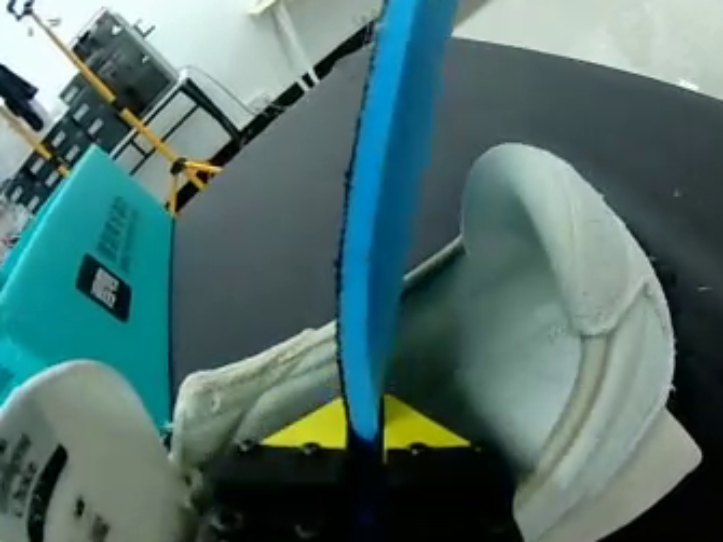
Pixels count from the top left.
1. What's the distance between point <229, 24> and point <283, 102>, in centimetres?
69.1 cm or so.
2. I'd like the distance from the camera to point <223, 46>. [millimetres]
Close to 2561 mm.
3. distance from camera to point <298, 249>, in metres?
0.352 m or so.
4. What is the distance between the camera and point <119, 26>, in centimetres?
The camera is 198.9 cm from point <119, 26>.
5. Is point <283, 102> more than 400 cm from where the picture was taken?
No
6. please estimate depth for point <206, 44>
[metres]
Roughly 2.510 m.
